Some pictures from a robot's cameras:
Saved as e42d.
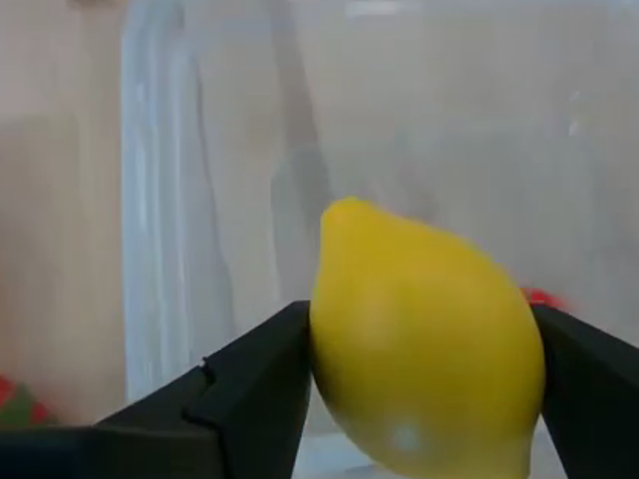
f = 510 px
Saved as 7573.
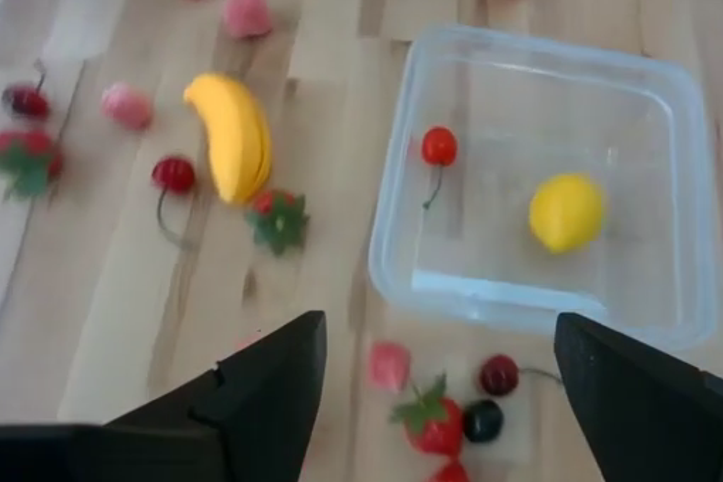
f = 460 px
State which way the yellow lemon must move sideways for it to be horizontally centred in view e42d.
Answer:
left
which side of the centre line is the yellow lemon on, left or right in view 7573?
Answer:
right
